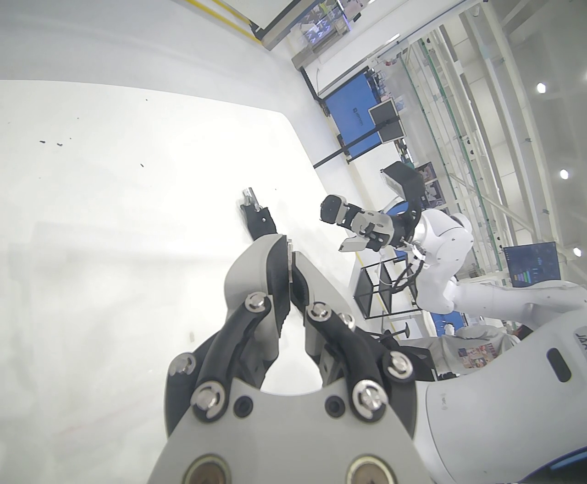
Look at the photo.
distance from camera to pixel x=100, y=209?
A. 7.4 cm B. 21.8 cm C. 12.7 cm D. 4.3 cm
B
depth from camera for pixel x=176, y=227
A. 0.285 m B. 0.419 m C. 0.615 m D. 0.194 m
A
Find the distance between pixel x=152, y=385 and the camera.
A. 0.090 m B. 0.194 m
B
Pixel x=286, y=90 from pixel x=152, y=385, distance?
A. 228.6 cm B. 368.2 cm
B
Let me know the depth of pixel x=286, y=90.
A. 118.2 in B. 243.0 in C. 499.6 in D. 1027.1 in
A
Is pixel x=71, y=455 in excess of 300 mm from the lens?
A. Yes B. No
B
